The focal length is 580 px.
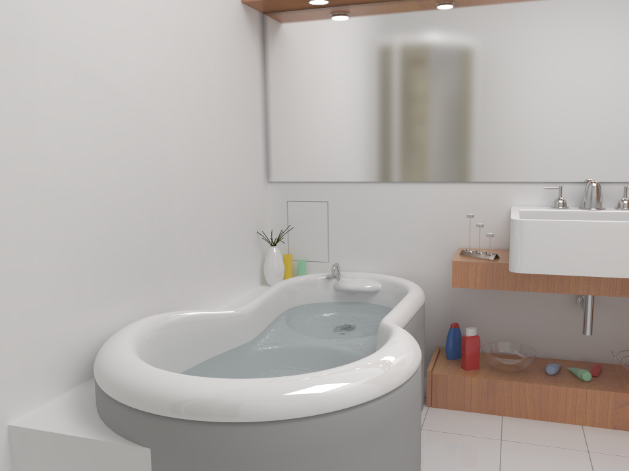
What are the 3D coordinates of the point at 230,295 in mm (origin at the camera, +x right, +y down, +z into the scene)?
(-406, 289, 2834)

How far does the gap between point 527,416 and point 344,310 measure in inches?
37.6

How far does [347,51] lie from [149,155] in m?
1.30

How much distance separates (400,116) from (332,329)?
1136 millimetres

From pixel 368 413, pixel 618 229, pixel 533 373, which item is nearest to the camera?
pixel 368 413

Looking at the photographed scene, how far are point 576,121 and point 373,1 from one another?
1127 millimetres

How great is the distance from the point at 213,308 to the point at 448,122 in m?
1.45

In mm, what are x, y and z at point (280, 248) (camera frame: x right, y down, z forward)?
(-191, 72, 3267)

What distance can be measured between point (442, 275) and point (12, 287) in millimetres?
2042

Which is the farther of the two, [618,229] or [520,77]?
[520,77]

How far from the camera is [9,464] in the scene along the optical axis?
1597 millimetres

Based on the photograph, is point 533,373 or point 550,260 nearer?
point 550,260

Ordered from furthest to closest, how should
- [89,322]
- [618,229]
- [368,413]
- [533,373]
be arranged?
1. [533,373]
2. [618,229]
3. [89,322]
4. [368,413]

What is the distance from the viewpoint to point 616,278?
2407mm

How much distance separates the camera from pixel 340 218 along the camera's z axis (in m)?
3.13

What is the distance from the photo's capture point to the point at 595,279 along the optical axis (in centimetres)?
243

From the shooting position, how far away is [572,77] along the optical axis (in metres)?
2.67

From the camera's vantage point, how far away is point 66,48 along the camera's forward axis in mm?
1758

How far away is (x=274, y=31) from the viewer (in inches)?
122

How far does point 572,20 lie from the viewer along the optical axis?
2633 mm

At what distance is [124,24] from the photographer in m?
2.01

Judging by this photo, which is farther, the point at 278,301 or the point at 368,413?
the point at 278,301

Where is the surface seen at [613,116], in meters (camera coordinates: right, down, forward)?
(1.35, -0.54, 2.64)
